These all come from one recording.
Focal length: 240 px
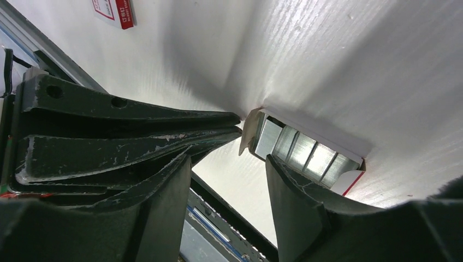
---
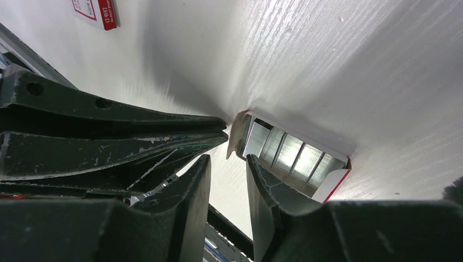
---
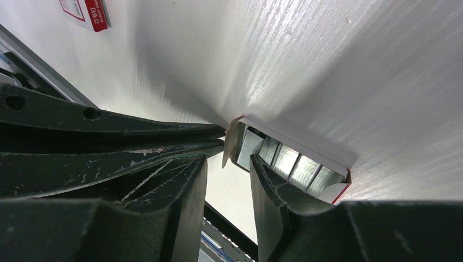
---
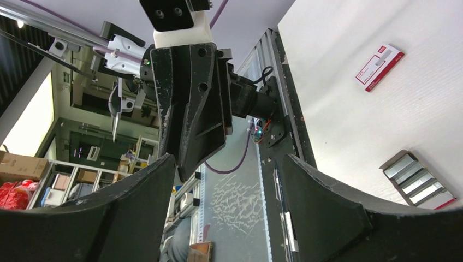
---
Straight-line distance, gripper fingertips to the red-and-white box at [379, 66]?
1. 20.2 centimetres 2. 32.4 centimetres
2. 32.4 centimetres
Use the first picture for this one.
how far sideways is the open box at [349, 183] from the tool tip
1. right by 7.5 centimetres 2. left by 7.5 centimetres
1. right by 7.5 centimetres
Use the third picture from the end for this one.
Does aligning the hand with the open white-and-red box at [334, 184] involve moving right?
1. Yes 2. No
1. Yes
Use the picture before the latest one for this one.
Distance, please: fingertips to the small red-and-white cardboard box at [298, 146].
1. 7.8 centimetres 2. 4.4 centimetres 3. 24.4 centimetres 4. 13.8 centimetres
2. 4.4 centimetres
